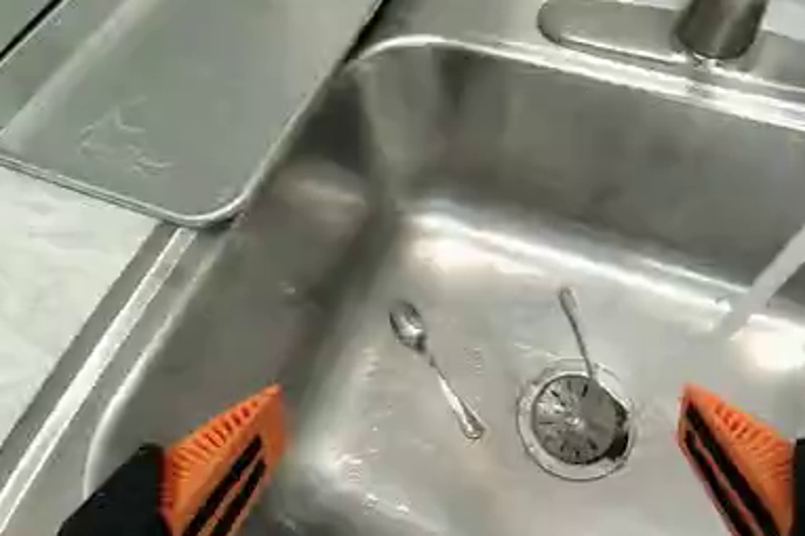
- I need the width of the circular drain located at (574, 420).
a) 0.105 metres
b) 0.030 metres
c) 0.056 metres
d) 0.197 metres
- a
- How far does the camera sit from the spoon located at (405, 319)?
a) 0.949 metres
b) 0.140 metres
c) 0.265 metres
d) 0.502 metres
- d
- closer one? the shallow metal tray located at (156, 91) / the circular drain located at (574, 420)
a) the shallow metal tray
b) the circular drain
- a
